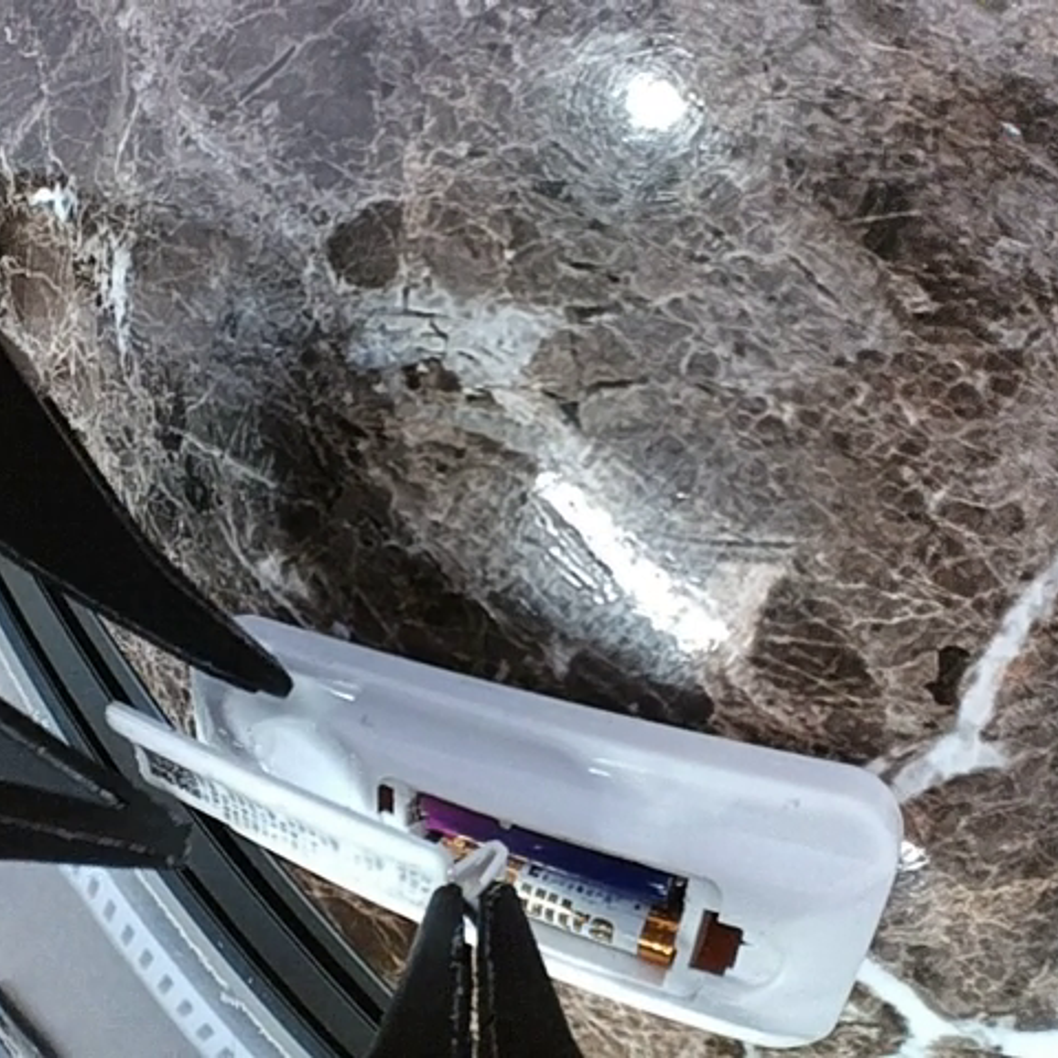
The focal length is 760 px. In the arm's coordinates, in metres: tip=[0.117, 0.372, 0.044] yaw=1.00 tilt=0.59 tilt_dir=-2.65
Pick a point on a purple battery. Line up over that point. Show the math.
Purple battery: at (444, 816)
Going straight down, the gripper lands at: (520, 864)
Gap right in the picture ~ -0.014 m
Gap up in the picture ~ 0.004 m
Picture right, in the arm's axes = (cos(yaw), sin(yaw)) = (cos(1.00), sin(1.00)) = (0.540, 0.841)
Picture up, in the arm's axes = (-sin(yaw), cos(yaw)) = (-0.841, 0.540)
Move = gap right * picture right + gap up * picture up = -0.014 * (0.540, 0.841) + 0.004 * (-0.841, 0.540) = (-0.011, -0.010) m
Target = tip + move = (0.117, 0.372) + (-0.011, -0.010) = (0.106, 0.362) m
Distance to move = sqrt((-0.011)**2 + (-0.010)**2) = 0.015 m
Lined up before moving (within 0.02 m)? 0.015 < 0.02, so yes
